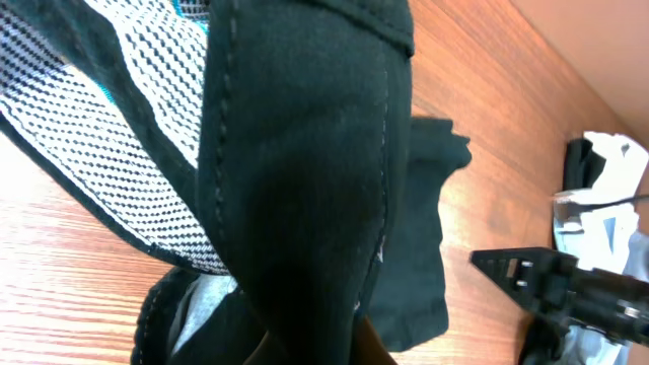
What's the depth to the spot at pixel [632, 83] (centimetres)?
60.6 centimetres
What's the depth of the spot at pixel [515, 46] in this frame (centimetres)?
51.0 centimetres
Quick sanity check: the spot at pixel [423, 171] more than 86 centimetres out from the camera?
no
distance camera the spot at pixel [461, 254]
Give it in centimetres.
47.3 centimetres
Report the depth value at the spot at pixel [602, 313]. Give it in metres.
0.297 metres
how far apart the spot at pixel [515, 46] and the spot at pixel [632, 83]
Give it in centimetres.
29.0 centimetres
